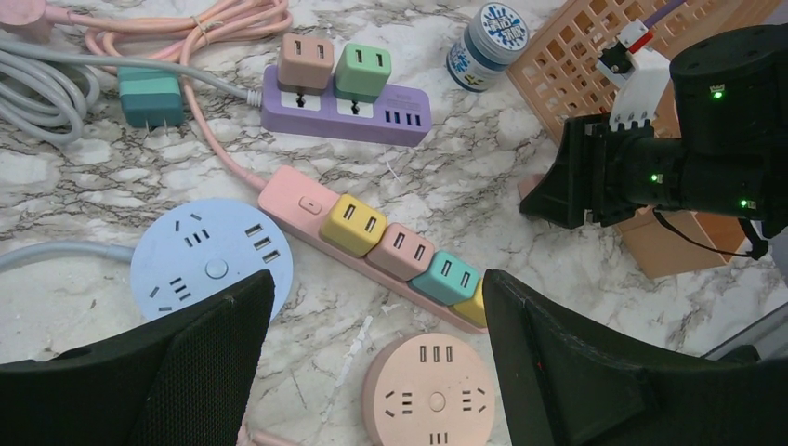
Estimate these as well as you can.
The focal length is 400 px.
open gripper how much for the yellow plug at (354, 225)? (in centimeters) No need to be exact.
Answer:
About 4 cm.
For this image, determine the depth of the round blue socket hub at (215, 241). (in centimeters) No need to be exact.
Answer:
Roughly 29 cm.
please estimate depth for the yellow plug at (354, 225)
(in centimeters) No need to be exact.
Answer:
The camera is 29 cm from the yellow plug at (354, 225).
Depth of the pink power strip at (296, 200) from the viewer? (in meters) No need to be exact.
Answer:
0.32 m, roughly.
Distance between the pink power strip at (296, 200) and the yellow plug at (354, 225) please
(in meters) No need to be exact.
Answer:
That's roughly 0.07 m.
